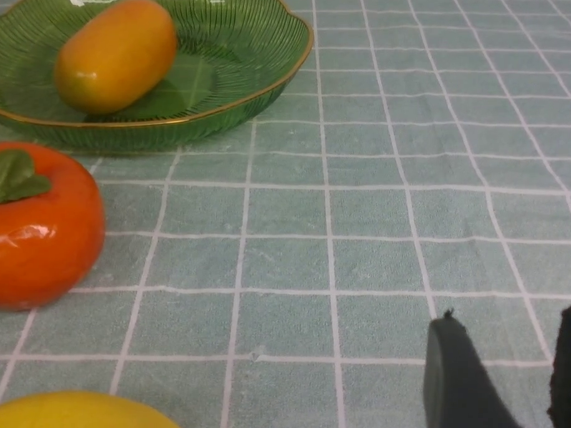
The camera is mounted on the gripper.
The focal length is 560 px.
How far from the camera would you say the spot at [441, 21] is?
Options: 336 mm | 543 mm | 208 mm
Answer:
543 mm
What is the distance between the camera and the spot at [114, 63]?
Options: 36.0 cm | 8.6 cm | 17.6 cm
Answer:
36.0 cm
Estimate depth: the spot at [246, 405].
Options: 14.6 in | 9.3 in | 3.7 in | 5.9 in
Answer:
9.3 in
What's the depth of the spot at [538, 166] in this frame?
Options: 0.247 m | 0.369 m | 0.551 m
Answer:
0.369 m
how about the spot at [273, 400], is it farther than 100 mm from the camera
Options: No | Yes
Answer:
Yes
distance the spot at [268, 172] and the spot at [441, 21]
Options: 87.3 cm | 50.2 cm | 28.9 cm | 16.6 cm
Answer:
28.9 cm
